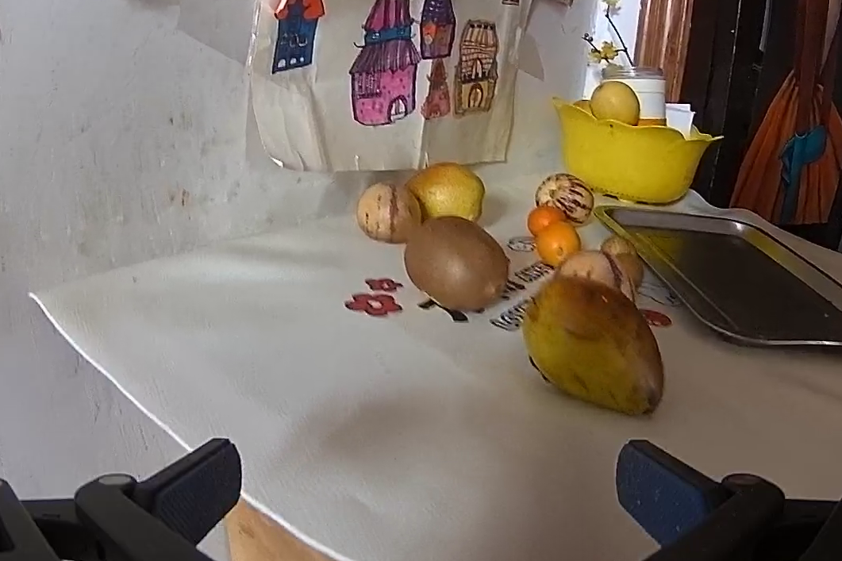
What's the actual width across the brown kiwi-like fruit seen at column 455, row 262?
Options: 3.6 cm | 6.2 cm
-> 6.2 cm
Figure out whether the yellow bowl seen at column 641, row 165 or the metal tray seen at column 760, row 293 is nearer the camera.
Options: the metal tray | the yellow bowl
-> the metal tray
